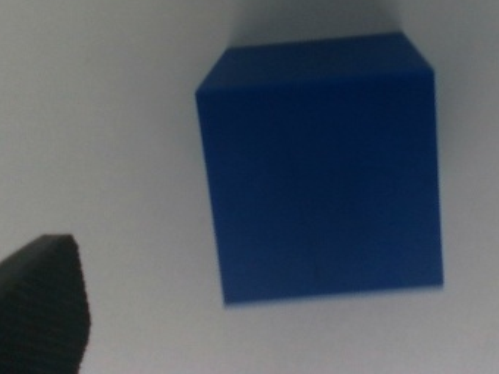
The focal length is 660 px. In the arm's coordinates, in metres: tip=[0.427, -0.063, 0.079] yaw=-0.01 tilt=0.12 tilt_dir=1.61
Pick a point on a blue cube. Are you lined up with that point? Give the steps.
Blue cube: pixel (322, 176)
Spot straight below the gripper: (339, 217)
Offset right in the image ≈ -0.004 m
Offset up in the image ≈ 0.009 m
Image right, in the arm's axes = (cos(yaw), sin(yaw)) = (cos(-0.01), sin(-0.01)) = (1.000, -0.010)
Image up, in the arm's axes = (-sin(yaw), cos(yaw)) = (0.010, 1.000)
Move = offset right × image right + offset up × image up = -0.004 × (1.000, -0.010) + 0.009 × (0.010, 1.000) = (-0.004, 0.009) m
Target = tip + move = (0.427, -0.063) + (-0.004, 0.009) = (0.423, -0.054) m
Distance to move = √((-0.004)² + 0.009²) = 0.010 m
Lined up (within 0.02 m)? 0.010 < 0.02, so yes
